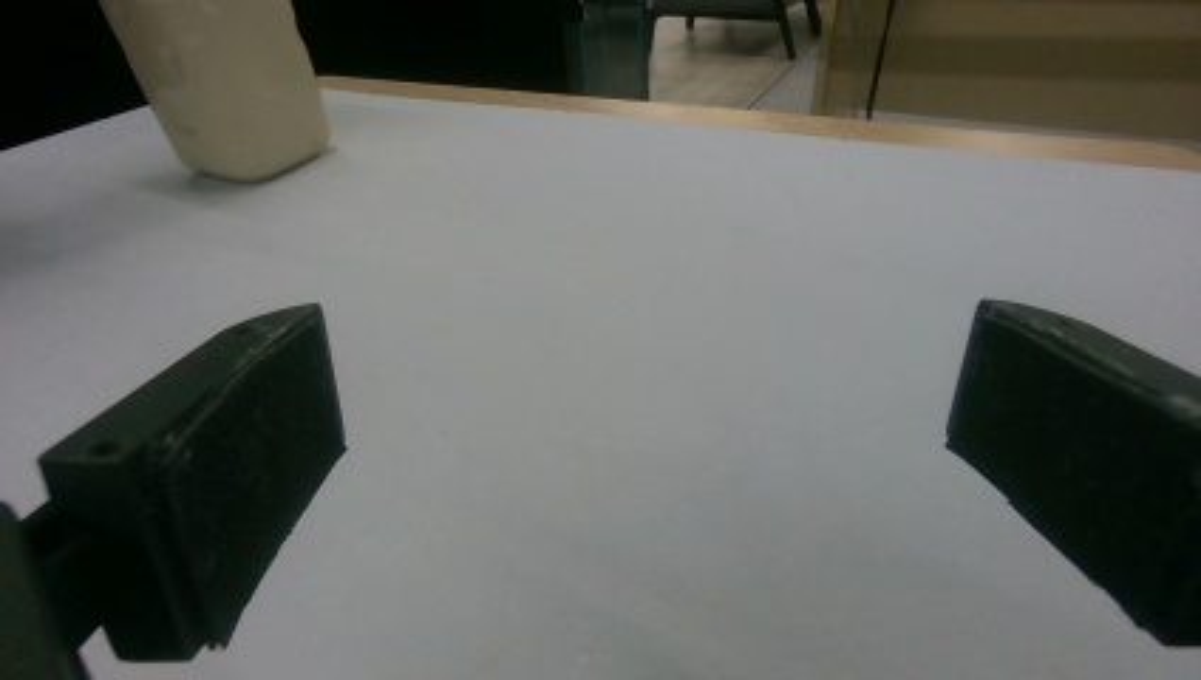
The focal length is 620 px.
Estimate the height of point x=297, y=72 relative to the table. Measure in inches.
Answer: Approximately 2.3 in
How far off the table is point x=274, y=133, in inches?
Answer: Approximately 1.1 in
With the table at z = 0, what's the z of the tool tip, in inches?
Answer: Approximately 2.9 in
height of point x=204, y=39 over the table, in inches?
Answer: Approximately 3.4 in
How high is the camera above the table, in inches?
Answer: Approximately 5.8 in
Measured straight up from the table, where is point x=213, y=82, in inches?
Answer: Approximately 2.6 in
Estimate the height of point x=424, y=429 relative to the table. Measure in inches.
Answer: Approximately 0.0 in
